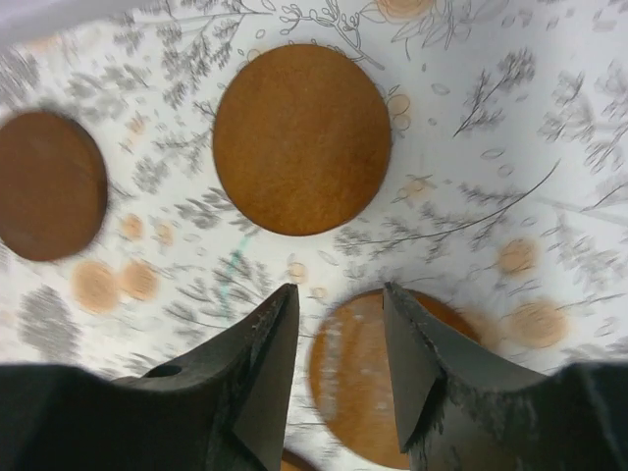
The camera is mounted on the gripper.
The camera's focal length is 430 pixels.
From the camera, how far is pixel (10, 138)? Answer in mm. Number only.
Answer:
317
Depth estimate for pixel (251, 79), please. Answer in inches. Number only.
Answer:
9.9
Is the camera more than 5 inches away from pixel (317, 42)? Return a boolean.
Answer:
true
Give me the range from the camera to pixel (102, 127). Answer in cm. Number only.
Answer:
30.3
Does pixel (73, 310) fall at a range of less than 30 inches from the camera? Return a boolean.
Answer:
true
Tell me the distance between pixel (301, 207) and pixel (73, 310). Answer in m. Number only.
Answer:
0.207
